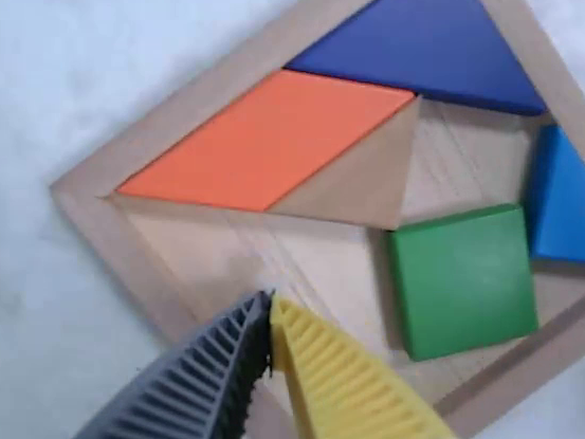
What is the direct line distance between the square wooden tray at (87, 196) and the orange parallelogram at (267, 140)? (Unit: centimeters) 5.0 centimeters
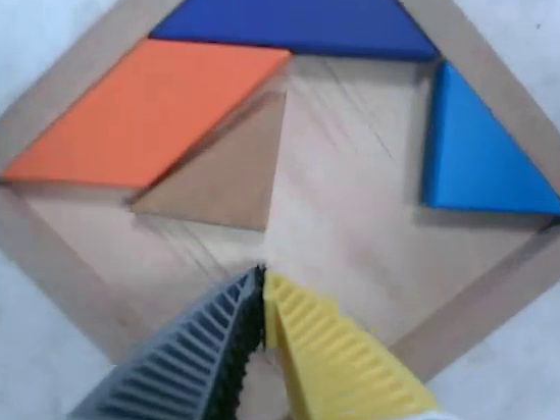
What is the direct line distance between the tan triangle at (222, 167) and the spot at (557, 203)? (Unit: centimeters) 8.4 centimeters
